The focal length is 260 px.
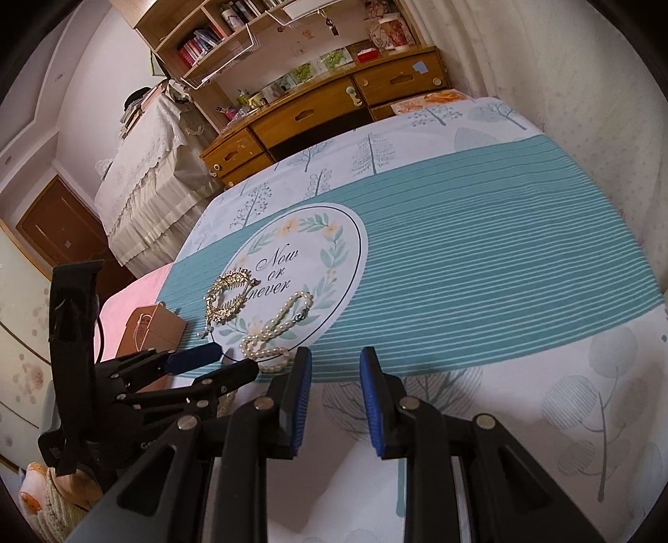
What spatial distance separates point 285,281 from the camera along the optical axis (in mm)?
241

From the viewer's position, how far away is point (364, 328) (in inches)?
6.83

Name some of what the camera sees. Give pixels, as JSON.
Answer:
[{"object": "necklace", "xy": [275, 321]}]

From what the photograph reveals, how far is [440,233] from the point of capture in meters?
0.187

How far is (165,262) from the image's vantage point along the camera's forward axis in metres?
1.615

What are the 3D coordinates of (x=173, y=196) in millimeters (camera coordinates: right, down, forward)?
(-905, -510, 1155)

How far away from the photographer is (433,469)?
0.049m

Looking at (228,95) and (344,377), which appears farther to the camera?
(228,95)

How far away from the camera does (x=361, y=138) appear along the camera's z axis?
1.191 ft

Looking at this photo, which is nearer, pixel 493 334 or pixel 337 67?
pixel 493 334

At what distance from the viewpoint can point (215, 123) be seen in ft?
3.673

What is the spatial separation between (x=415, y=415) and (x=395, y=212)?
0.627 feet

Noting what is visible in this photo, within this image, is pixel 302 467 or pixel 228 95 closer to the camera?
pixel 302 467

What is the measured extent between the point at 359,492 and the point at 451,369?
0.293 ft

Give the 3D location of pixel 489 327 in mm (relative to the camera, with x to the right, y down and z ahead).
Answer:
(92, 24, 131)

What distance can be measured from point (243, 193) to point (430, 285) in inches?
16.85

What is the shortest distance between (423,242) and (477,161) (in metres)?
0.127

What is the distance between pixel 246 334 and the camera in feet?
0.741
